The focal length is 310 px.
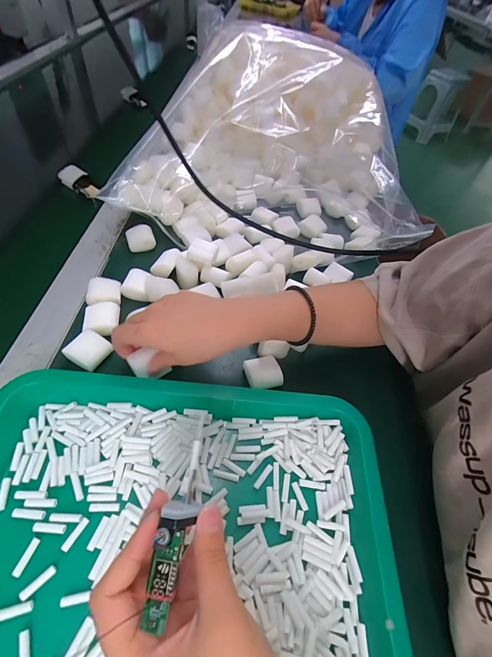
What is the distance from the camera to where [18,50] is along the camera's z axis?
905 millimetres

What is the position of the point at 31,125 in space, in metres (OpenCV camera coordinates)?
(-0.679, -0.641, 0.967)

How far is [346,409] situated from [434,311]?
0.373ft

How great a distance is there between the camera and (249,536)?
239 millimetres

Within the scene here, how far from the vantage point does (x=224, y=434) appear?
0.286 m

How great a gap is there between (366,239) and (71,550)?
0.507 meters

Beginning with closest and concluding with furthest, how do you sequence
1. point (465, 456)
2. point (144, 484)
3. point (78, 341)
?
point (465, 456)
point (144, 484)
point (78, 341)

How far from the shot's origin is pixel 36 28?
1.080 metres

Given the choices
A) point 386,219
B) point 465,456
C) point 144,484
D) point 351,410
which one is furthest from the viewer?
point 386,219

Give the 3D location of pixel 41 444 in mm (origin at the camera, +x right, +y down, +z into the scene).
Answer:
(-178, 101, 267)

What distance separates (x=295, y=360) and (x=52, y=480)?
261mm

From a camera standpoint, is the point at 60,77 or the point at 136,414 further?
the point at 60,77

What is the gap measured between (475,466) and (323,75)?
681mm

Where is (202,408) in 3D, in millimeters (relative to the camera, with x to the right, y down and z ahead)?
(-41, 75, 288)

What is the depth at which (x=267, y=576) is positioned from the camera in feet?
0.733

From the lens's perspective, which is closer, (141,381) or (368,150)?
(141,381)

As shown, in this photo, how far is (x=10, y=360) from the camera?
317mm

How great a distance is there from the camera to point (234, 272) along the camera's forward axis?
41.3 centimetres

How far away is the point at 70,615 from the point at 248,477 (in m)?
0.149

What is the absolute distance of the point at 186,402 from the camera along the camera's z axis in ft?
0.936

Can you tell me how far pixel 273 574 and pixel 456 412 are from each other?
182 mm

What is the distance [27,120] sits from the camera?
0.953m

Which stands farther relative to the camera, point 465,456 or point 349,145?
point 349,145
